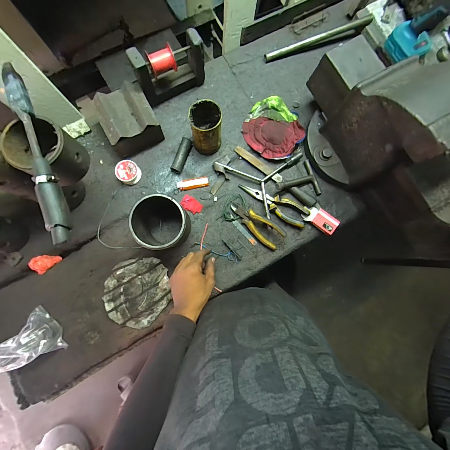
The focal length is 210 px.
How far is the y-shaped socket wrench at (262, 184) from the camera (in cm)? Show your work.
Opposite edges: (213, 163), (298, 162)
Physical span parallel to the image plane ~ 21.8 cm
Span in pixels = sqrt((298 - 213)**2 + (163 - 162)**2) = 85 px
Depth = focal length * physical span / span in pixels = 210 * 21.8 / 85 = 53.9 cm
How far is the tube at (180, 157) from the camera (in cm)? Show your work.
Opposite edges: (189, 138), (175, 173)
Physical span parallel to the image plane ~ 9.8 cm
Span in pixels = sqrt((189 - 175)**2 + (173 - 138)**2) = 38 px
Depth = focal length * physical span / span in pixels = 210 * 9.8 / 38 = 54.2 cm
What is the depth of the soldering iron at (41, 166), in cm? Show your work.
Opposite edges: (9, 62), (63, 243)
Physical span parallel to the image plane ~ 27.2 cm
Span in pixels = sqrt((63 - 9)**2 + (243 - 62)**2) = 189 px
Depth = focal length * physical span / span in pixels = 210 * 27.2 / 189 = 30.2 cm
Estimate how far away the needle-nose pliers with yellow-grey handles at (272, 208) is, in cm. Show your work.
Opposite edges: (243, 185), (300, 228)
Physical span parallel to the image plane ~ 18.5 cm
Span in pixels = sqrt((300 - 243)**2 + (228 - 185)**2) = 71 px
Depth = focal length * physical span / span in pixels = 210 * 18.5 / 71 = 54.7 cm
